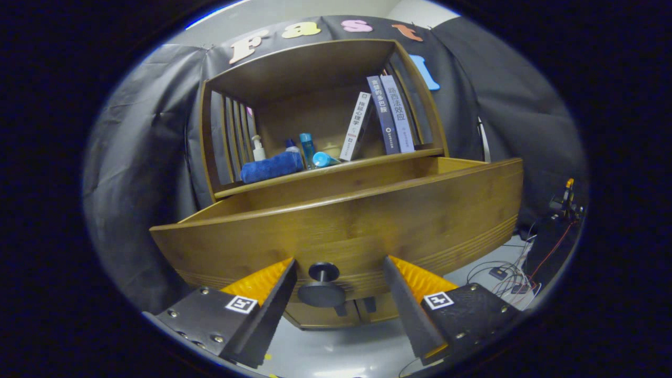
how far away is the rolled blue towel at pixel column 271, row 166 from the camera in this shot
Tell me briefly.
The camera is 16.7 inches from the rolled blue towel at pixel column 271, row 166.

What is the depth value of the pulled-out drawer at pixel column 336, row 220? Tell me briefly.
Roughly 5.1 inches.

Please compute the straight-line distance between the cabinet at pixel column 314, row 94 and the countertop at pixel column 325, row 170. Tell me briefly.
approx 19.5 inches

Depth of the cabinet at pixel column 314, row 94 from the viewer? Tell me briefly.
The depth is 23.8 inches.

depth of the round knob at pixel column 322, row 286
Tell me briefly.
4.4 inches.

Tell me if the bottles at pixel column 308, row 149 is farther away than the spot at column 398, row 273.
yes

